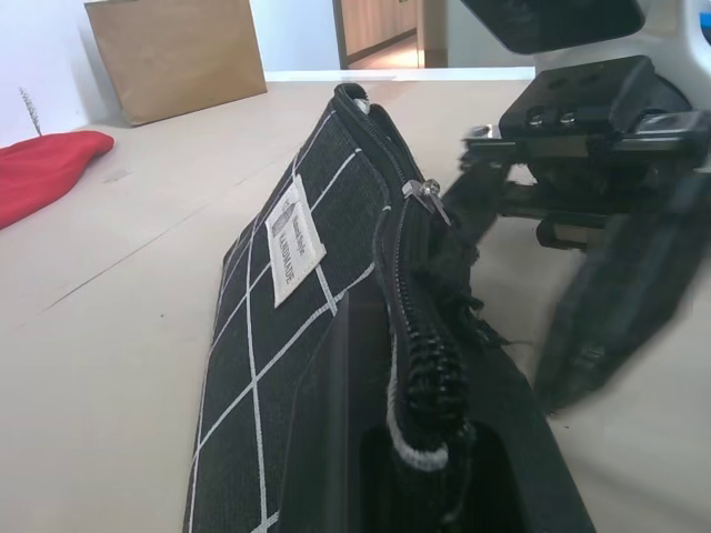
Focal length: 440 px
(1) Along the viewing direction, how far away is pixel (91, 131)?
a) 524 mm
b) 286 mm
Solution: a) 524 mm
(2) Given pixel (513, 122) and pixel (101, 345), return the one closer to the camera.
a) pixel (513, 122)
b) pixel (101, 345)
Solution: a) pixel (513, 122)
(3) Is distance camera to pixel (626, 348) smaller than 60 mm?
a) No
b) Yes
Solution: a) No
